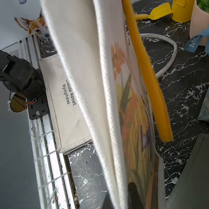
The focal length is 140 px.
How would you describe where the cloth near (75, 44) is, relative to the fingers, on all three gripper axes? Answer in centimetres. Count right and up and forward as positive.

[-2.6, 8.3, 0.4]

